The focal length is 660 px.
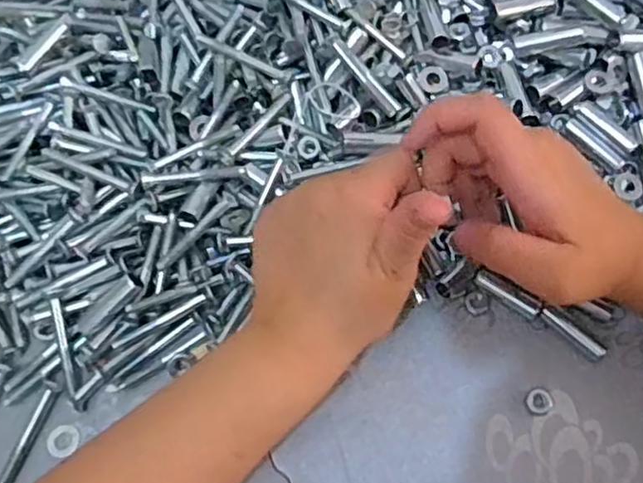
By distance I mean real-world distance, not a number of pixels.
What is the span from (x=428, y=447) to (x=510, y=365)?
0.061m

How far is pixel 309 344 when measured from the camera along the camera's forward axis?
0.972 feet

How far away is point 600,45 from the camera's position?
365mm

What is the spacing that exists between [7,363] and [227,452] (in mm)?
155

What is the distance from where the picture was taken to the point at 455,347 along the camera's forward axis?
349 millimetres

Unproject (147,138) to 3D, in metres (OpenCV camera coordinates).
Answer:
(-0.099, -0.060, 0.410)

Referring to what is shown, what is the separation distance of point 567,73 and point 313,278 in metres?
0.202

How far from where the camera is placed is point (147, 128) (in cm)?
40.9

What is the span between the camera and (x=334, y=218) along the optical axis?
0.950 ft

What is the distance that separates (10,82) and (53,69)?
25 mm

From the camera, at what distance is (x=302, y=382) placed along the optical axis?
296 mm

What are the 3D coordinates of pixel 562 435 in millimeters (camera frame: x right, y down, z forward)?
(125, 100, 324)

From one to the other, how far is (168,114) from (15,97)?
96mm

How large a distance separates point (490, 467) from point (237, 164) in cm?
21.4

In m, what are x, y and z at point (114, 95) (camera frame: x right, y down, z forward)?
(-0.119, -0.086, 0.416)

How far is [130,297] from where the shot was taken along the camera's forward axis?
0.368 meters

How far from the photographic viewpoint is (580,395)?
0.330 meters

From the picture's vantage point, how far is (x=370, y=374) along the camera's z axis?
352 mm
